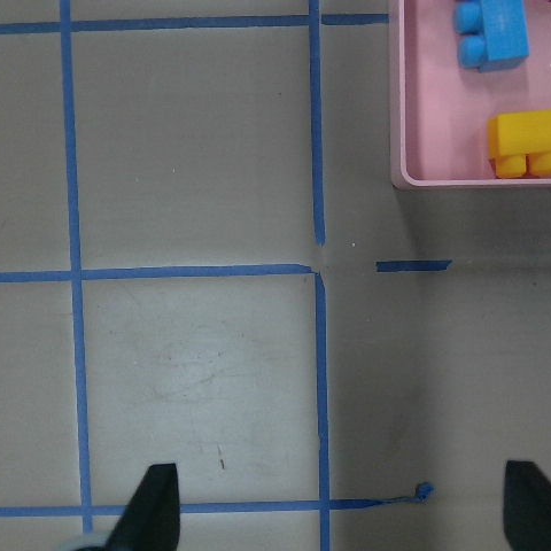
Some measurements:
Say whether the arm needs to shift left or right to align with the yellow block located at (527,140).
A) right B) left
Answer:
A
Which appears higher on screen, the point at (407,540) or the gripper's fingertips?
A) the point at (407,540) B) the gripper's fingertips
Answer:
B
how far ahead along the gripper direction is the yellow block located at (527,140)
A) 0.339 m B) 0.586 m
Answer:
A
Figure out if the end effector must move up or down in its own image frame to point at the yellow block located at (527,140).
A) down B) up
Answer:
B
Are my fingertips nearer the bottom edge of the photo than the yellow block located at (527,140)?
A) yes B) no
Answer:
A
